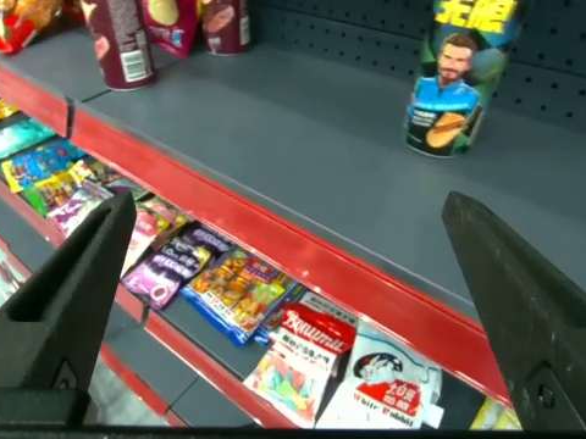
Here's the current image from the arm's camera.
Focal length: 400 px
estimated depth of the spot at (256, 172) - 358 mm
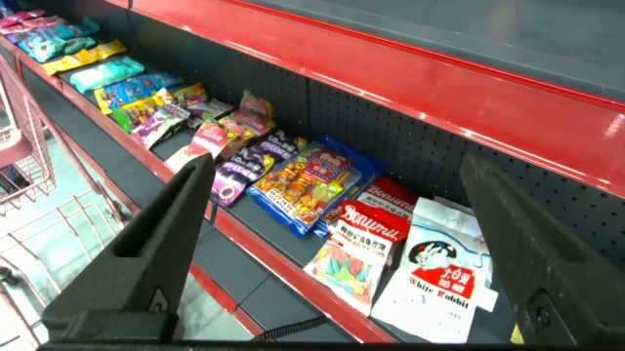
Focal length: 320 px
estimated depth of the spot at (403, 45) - 197 mm
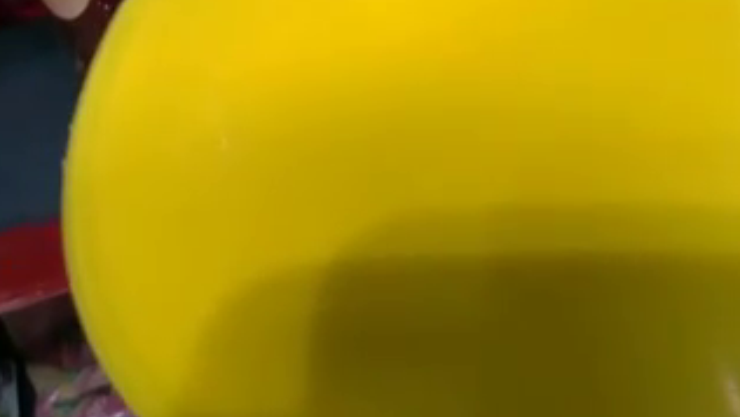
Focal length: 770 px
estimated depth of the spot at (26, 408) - 793 mm
